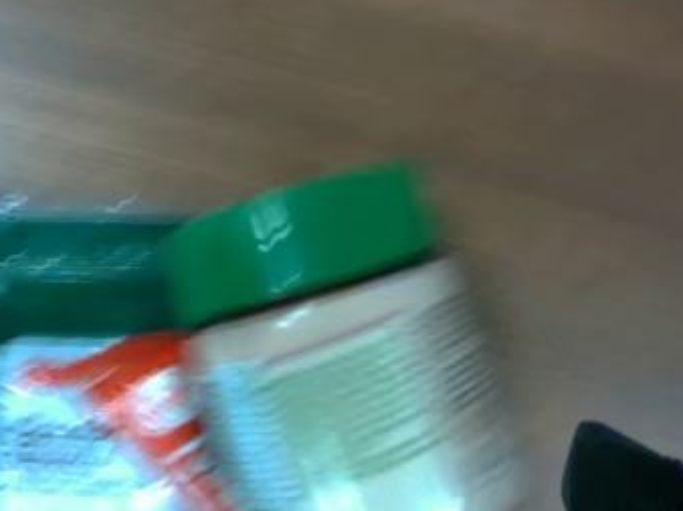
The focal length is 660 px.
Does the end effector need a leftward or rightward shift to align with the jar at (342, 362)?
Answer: The answer is right.
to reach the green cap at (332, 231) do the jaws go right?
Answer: Yes
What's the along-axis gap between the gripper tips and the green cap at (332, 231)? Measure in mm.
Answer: Roughly 63 millimeters.
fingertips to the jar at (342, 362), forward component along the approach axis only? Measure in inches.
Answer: 1.7 inches.
